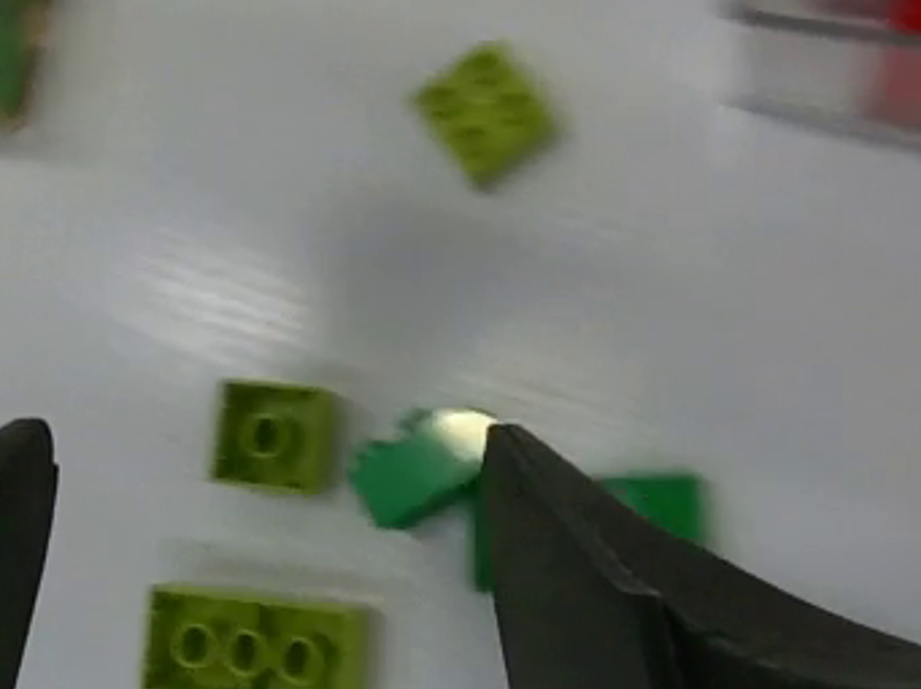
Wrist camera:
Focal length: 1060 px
Operator: Hey, how wide's the square lime brick near (482,106) in inches?
Robot: 1.2 inches
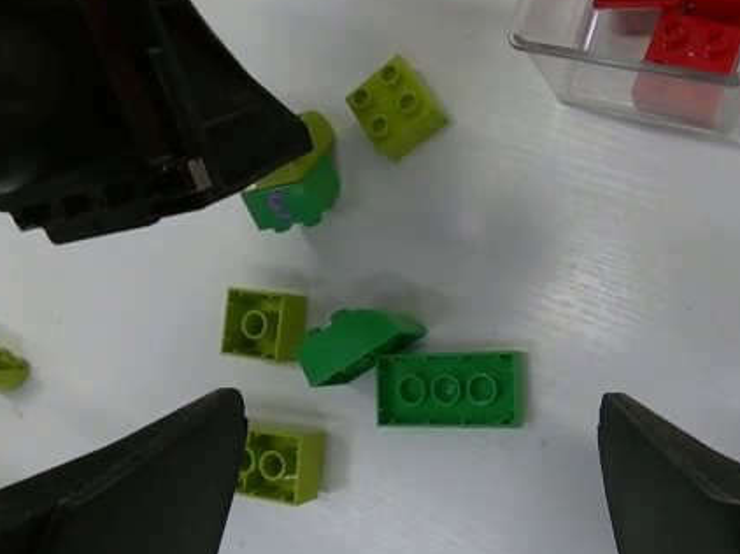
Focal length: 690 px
Operator: Hey, how wide's the small lime brick near (397,109) in inches?
Robot: 1.2 inches
